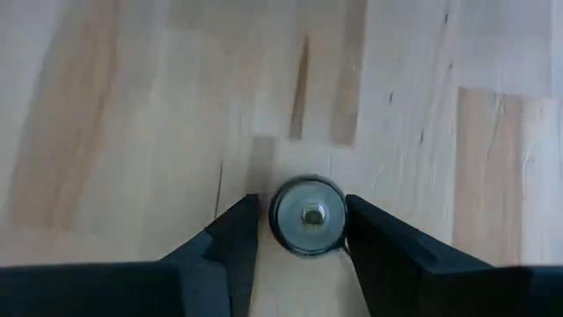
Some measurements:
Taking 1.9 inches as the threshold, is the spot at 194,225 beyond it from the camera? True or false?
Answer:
True.
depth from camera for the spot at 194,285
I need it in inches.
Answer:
Approximately 1.6 inches.
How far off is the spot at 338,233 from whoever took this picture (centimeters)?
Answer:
9.5 centimeters.
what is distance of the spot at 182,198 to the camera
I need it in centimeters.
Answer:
That's 11.1 centimeters.
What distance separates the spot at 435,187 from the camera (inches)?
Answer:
Approximately 4.6 inches.
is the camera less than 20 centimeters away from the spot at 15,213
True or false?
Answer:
True.
